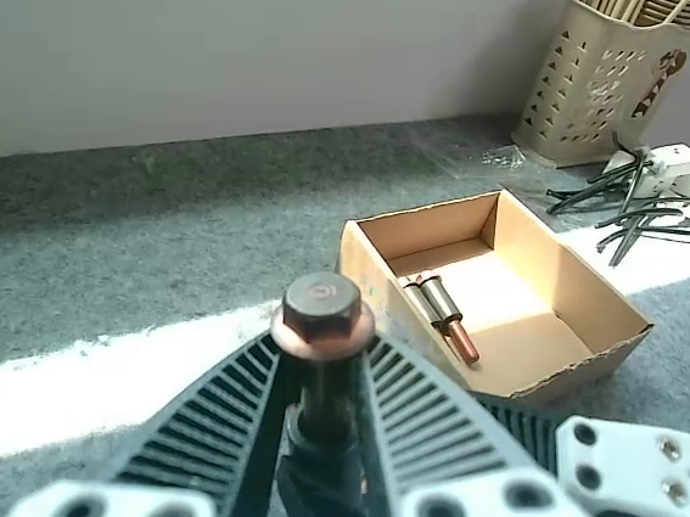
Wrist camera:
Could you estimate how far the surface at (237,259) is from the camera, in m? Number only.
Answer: 0.399
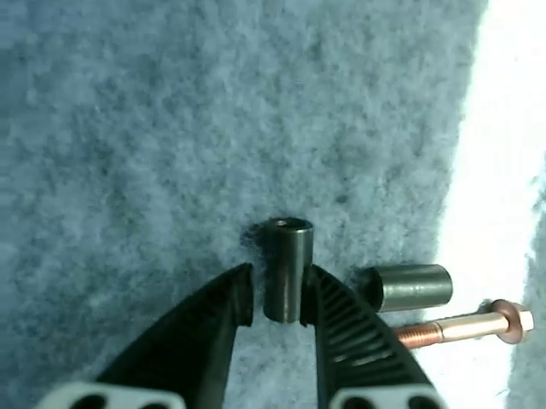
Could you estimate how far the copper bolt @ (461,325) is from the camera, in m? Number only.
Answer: 0.169
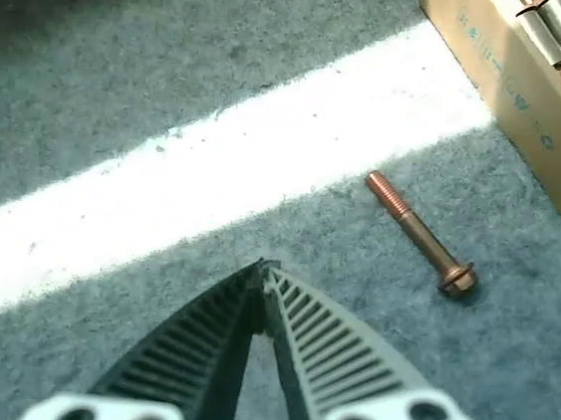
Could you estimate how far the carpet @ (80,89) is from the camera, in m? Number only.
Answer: 0.274
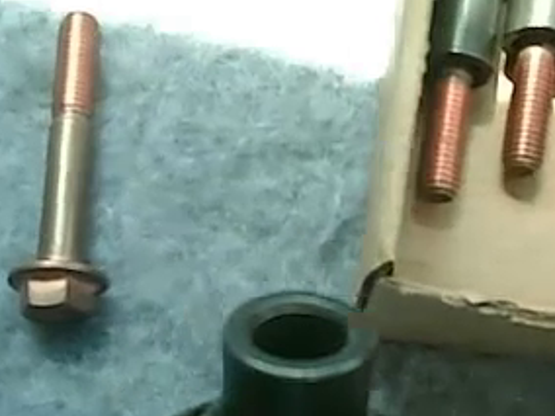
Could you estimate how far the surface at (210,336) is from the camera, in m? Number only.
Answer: 0.194
